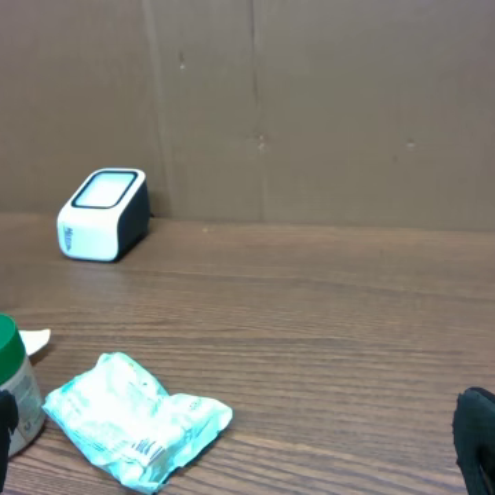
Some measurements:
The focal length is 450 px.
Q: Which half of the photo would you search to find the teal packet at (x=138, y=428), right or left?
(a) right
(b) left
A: b
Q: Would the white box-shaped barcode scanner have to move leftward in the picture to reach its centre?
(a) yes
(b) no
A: b
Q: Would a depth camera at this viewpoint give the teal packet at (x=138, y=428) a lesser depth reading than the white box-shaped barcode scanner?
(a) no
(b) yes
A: b
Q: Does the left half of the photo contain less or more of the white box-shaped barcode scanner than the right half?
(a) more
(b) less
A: a
